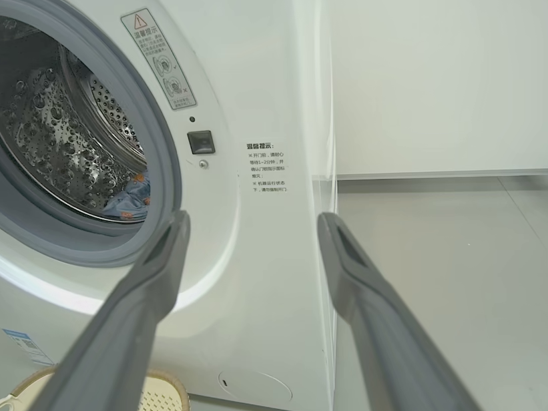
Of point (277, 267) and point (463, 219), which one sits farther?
point (463, 219)

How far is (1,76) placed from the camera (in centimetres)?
43.3

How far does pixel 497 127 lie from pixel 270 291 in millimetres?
722

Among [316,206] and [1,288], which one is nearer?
[316,206]

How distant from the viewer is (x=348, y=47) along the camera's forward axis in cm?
71.0

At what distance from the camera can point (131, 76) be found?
240 millimetres

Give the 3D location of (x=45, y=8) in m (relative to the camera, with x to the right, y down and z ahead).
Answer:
(-0.169, -0.146, 0.217)

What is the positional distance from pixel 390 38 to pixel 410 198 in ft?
1.350

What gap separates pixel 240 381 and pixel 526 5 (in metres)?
0.834

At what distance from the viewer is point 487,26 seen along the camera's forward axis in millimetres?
667

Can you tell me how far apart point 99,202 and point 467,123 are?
80.3 cm

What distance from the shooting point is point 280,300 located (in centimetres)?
33.9

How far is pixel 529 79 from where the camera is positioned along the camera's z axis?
716mm

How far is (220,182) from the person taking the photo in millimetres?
285

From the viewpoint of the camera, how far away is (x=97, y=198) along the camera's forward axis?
577 mm

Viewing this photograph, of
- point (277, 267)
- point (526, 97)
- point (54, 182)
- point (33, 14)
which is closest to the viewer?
point (33, 14)

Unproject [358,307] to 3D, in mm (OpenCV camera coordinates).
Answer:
(20, 24, 82)

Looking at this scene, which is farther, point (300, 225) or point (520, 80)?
point (520, 80)

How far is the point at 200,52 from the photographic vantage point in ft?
0.686

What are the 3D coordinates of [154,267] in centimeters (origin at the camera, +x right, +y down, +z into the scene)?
(-3.2, 1.7, 8.6)

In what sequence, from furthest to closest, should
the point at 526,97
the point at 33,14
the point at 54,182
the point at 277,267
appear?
the point at 526,97, the point at 54,182, the point at 277,267, the point at 33,14

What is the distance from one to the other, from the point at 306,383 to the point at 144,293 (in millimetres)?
406

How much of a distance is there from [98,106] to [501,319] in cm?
85.1
